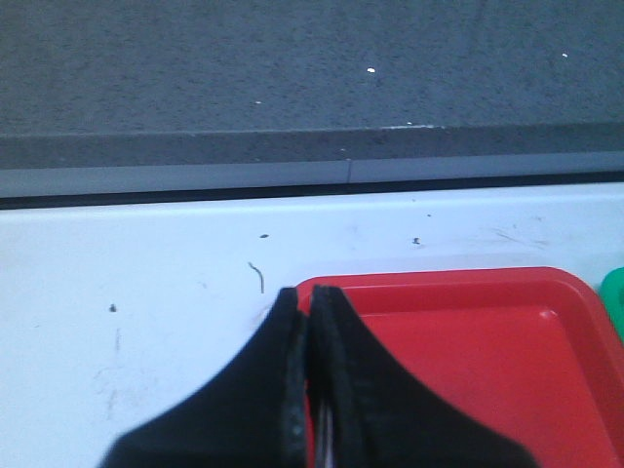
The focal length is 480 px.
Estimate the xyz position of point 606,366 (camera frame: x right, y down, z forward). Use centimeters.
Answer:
(22.6, 11.8, 37.1)

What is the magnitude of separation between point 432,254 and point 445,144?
0.345ft

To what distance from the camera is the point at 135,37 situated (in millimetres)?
499

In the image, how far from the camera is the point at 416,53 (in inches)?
19.73

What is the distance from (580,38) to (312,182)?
0.335 meters

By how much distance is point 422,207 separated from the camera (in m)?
0.497

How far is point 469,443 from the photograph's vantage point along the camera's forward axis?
0.061 m

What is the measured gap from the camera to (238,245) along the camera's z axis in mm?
462

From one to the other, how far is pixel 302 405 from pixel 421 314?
1.186ft

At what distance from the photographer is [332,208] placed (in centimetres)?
49.3

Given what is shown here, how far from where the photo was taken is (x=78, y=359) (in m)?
0.390

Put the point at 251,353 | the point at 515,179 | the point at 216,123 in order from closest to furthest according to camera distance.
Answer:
the point at 251,353 → the point at 216,123 → the point at 515,179

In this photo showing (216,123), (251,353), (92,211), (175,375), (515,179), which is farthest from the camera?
(515,179)

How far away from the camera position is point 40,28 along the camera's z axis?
50.2 centimetres

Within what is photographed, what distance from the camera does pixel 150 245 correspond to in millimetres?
459

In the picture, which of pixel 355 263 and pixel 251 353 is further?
pixel 355 263

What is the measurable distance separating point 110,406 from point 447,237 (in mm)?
330

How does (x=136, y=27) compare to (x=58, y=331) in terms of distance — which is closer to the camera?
(x=58, y=331)

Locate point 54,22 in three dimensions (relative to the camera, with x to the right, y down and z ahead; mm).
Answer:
(-273, -200, 509)

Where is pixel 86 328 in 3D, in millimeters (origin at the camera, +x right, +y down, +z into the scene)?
(-191, 97, 406)

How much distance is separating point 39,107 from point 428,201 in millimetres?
380

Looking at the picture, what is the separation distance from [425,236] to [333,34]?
23.7cm

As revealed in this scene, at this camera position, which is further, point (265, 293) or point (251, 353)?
point (265, 293)
